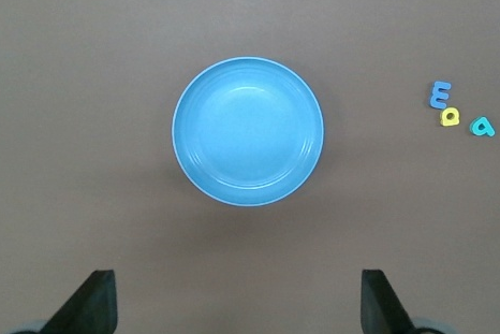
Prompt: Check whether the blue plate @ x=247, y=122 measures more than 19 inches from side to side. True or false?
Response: false

